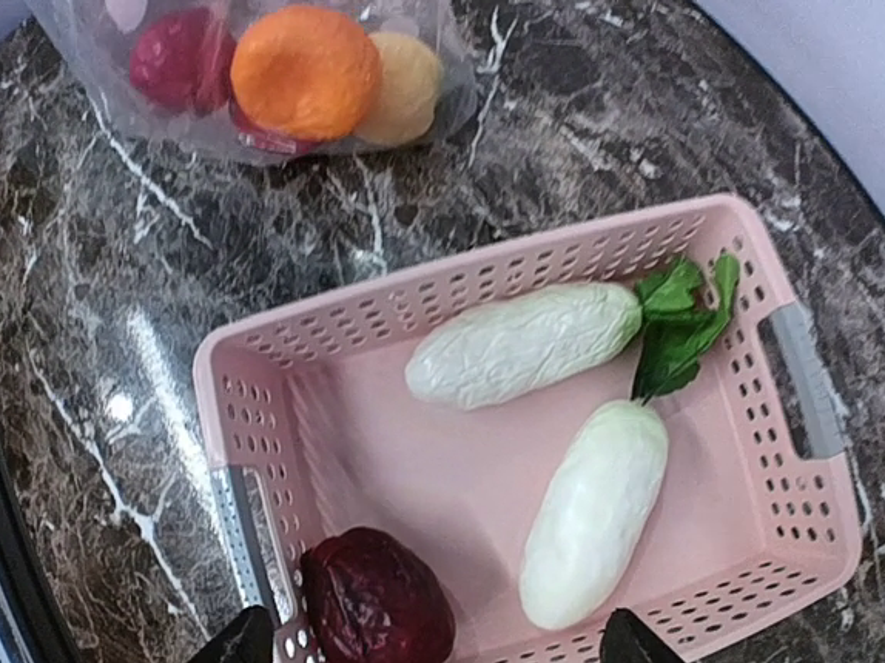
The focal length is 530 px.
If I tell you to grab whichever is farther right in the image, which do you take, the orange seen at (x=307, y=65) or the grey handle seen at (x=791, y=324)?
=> The grey handle
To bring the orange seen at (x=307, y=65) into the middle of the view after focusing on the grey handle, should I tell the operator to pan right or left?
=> Left
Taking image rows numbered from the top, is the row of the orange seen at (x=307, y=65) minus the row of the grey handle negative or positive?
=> Negative
